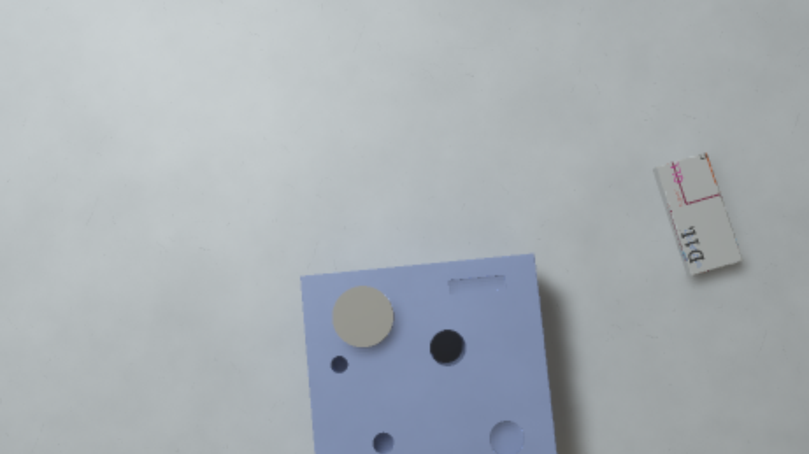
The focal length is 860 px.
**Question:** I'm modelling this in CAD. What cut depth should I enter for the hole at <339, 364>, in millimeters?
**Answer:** 17

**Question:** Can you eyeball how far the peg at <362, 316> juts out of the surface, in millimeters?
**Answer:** 7

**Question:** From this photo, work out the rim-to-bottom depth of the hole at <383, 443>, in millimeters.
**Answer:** 15

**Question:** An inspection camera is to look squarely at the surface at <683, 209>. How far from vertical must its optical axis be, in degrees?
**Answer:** 0

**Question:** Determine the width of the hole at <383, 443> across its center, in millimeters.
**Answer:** 15

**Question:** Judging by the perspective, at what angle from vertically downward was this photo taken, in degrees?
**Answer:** 7

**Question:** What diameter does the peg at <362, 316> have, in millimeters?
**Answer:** 42

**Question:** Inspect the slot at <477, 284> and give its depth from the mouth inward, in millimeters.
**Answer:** 3

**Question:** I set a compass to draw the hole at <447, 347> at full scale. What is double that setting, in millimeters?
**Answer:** 25

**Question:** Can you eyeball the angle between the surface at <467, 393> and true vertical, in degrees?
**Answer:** 90

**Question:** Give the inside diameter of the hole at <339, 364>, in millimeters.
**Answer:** 12

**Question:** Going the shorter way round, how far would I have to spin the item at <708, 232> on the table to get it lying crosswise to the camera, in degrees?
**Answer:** 74

